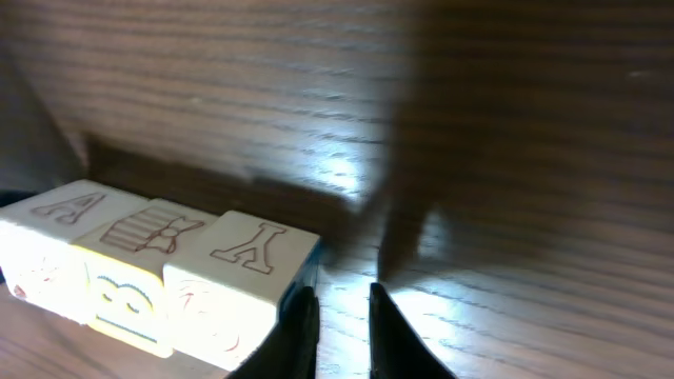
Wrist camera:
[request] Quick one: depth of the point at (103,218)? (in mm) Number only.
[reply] 103
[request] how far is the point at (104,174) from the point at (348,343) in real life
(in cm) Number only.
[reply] 10.4
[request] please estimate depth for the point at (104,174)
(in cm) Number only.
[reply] 12.0
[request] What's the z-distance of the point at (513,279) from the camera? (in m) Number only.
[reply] 0.087
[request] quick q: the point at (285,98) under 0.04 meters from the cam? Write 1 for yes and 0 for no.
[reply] 0
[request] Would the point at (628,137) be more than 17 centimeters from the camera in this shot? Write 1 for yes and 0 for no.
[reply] 0
